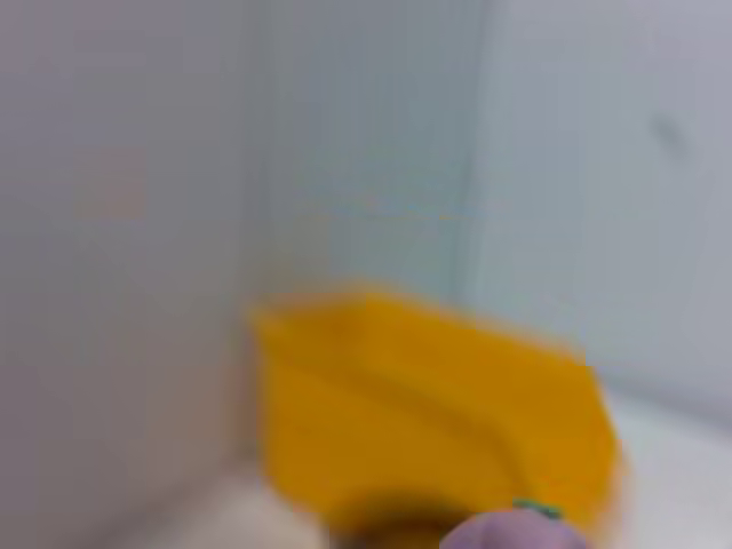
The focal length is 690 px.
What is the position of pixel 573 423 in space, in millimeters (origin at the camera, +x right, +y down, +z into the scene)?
(147, 99, 477)

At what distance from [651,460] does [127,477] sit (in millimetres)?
408

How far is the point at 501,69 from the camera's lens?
75.6 centimetres

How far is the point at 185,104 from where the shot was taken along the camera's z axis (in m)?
0.41

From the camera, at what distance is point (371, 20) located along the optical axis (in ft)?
1.85

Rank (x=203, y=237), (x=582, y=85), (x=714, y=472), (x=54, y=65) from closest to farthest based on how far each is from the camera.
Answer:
(x=54, y=65) < (x=203, y=237) < (x=714, y=472) < (x=582, y=85)

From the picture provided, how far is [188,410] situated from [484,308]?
44.6 centimetres

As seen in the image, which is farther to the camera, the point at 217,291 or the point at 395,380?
the point at 217,291

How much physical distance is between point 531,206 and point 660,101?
0.16 meters

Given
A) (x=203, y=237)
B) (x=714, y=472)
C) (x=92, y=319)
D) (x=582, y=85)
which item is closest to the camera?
(x=92, y=319)

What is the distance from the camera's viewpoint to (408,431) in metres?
0.41

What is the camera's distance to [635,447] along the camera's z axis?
592 millimetres

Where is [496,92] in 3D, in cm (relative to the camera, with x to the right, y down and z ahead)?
(15.2, -20.3, 76.5)

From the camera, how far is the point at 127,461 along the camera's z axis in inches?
17.03

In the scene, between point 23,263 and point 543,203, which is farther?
point 543,203

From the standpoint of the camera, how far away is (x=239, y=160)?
462 mm

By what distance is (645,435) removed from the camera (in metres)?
0.62

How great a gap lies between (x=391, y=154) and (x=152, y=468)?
34.7cm

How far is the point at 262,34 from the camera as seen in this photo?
0.46 meters

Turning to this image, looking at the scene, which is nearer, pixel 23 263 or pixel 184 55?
pixel 23 263

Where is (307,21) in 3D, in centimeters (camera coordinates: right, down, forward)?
(-3.6, -18.1, 49.3)

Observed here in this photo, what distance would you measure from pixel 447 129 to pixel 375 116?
0.16 m

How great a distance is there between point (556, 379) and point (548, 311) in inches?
12.70
